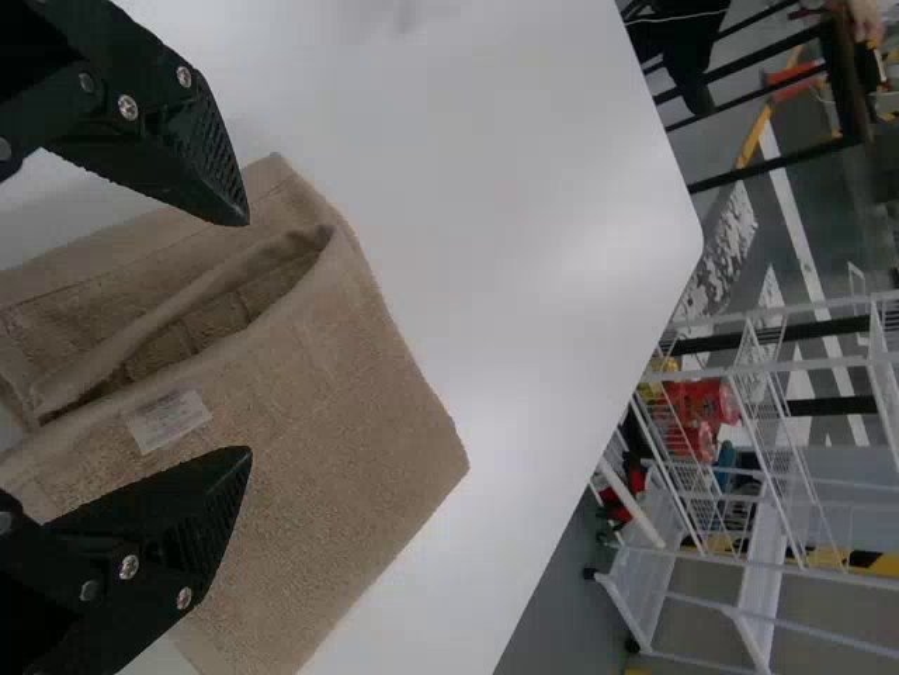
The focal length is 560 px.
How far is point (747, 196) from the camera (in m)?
4.024
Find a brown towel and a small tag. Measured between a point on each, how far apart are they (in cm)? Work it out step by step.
Brown towel: at (263, 317), depth ≈ 25.8 cm
Small tag: at (163, 421), depth ≈ 23.7 cm
Gap in the image plane ≈ 5.8 cm
Depth gap = 25.8 - 23.7 = 2.1 cm
Distance = √(gap in the image plane² + depth gap²) = √(5.8² + 2.1²) = 6.2 cm
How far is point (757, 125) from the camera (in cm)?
448.9
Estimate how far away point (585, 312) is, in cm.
55.7
